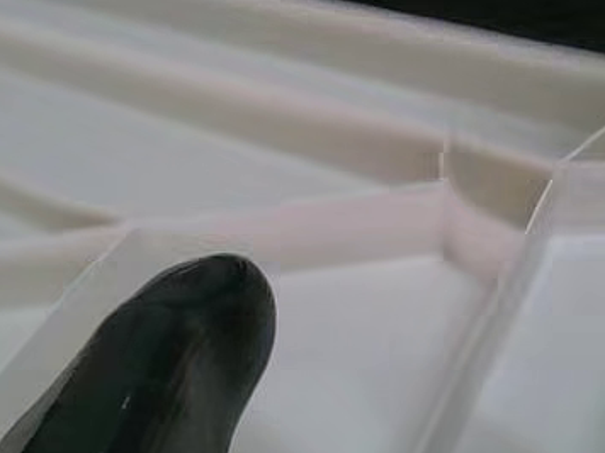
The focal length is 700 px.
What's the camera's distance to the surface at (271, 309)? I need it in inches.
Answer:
That's 4.0 inches.
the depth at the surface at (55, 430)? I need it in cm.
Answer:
Depth: 6.4 centimetres.
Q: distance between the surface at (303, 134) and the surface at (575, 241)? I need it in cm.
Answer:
I'd say 10.9 centimetres.
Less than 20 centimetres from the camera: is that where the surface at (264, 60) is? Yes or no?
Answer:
no
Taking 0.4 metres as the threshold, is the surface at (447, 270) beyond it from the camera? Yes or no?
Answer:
no
